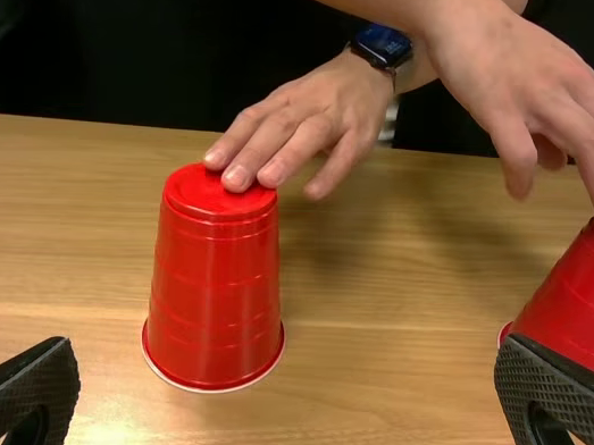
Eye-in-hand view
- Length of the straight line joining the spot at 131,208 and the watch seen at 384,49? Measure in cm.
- Approx. 26.6 centimetres
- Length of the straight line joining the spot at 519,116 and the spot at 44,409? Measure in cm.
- Approx. 26.7 centimetres
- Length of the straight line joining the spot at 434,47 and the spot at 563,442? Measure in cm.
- Approx. 26.8 centimetres
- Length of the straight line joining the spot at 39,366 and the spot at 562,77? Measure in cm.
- Approx. 28.7 centimetres
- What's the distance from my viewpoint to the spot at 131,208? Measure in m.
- Approx. 0.417 metres
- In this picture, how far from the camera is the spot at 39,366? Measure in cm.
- Approx. 7.1 centimetres
